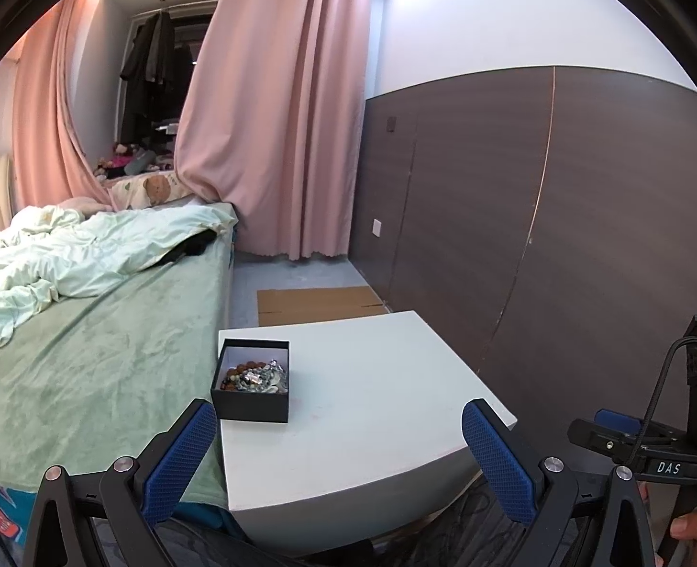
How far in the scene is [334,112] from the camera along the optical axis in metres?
1.621

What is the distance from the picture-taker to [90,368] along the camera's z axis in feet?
1.180

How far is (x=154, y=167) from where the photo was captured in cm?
194.4

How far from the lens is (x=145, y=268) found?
73.4cm

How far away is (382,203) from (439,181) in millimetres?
535

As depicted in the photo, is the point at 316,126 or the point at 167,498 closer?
the point at 167,498

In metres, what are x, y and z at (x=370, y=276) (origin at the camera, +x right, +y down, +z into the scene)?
(0.137, -0.043, 1.798)

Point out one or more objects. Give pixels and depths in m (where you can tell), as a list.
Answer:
- dark panelled wall (550, 221): 0.637 m
- small black open box (251, 384): 0.373 m
- crumpled pale quilt (67, 265)
- green cover (72, 356)
- white low table (373, 413): 0.400 m

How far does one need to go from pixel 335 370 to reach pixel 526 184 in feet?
2.384

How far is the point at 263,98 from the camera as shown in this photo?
4.735ft

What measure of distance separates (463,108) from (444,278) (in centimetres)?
67.4

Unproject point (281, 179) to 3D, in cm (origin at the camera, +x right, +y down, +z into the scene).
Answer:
(-40.9, -65.7, 173.0)

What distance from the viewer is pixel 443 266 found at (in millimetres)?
1121

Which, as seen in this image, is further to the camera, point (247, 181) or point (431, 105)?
point (247, 181)

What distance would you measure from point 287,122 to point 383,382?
1640mm

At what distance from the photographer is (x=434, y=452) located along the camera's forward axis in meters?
0.336

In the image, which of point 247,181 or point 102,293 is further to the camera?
point 247,181

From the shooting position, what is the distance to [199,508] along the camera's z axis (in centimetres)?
23.4
